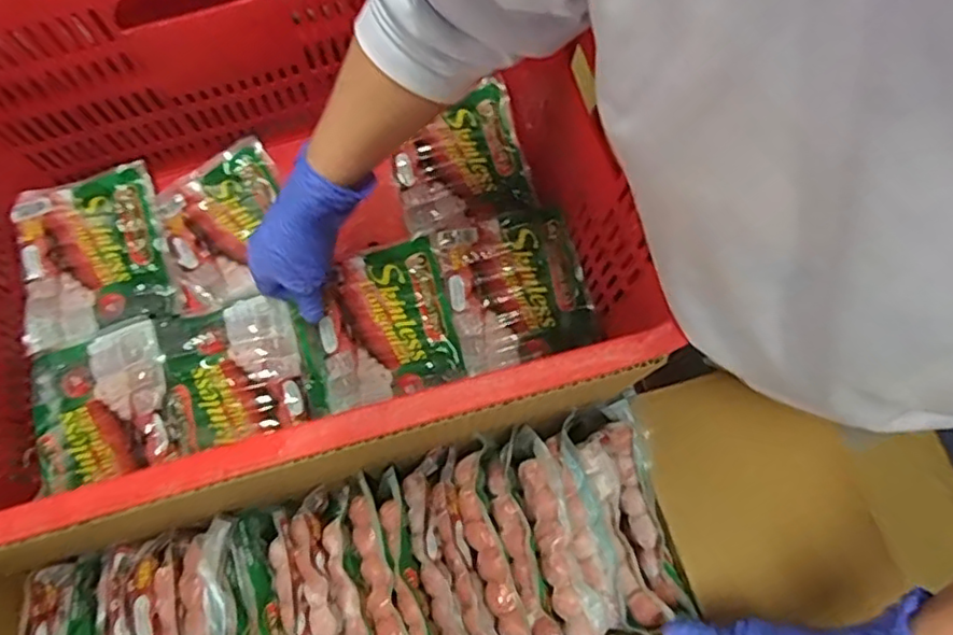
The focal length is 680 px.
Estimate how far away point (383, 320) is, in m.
0.58
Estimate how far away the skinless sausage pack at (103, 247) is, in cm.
60.9
